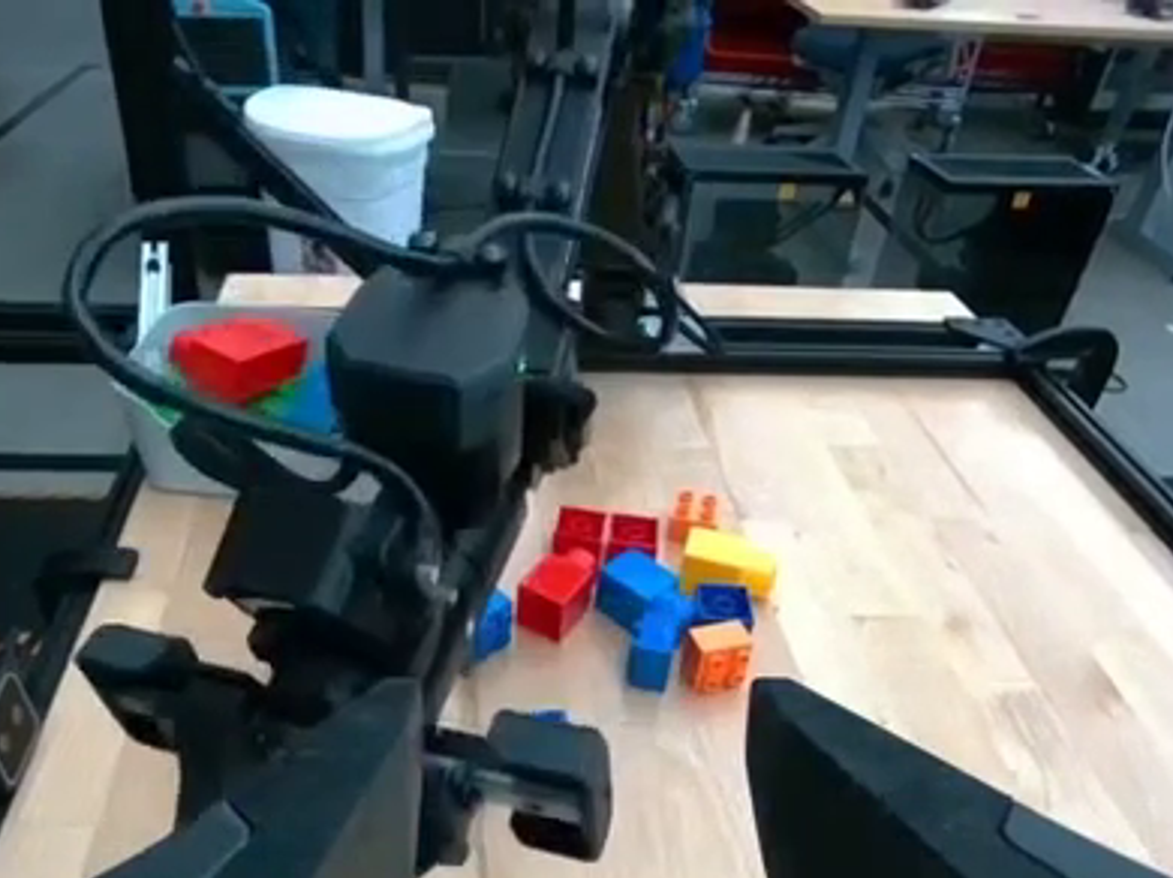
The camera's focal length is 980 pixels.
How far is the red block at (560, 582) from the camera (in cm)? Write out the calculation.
Real span ~ 5.7 cm
Opposite edges: (535, 633), (577, 550)
Span in the image = sqrt((577 - 535)**2 + (633 - 550)**2) = 93 px
Distance from the camera = focal length * real span / span in the image = 980 * 5.7 / 93 = 60.1 cm
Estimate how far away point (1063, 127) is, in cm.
378.5
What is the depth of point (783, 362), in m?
0.84
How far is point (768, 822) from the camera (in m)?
0.10
